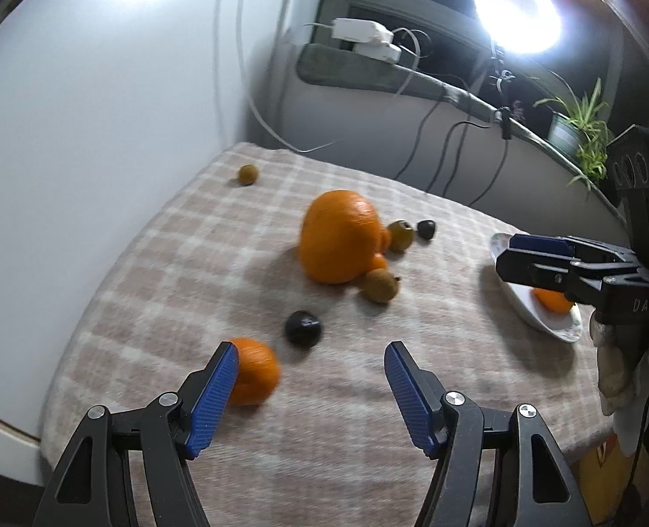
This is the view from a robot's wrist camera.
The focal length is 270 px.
Q: how far away is the small mandarin at (x=254, y=377) from the camera in this shot
[A] 4.7 inches
[B] 7.1 inches
A: A
Q: Tell me by how much point (x=322, y=279) is farther from the camera than the dark plum at (x=303, y=329).
[A] 0.9 inches
[B] 1.7 inches
A: B
Q: Is point (x=187, y=373) in excess of 9 inches from the lens?
[A] No
[B] Yes
A: A
Q: How do point (x=303, y=311) and point (x=510, y=149) compare, which is closer to the camera?
[A] point (x=510, y=149)
[B] point (x=303, y=311)
A: B
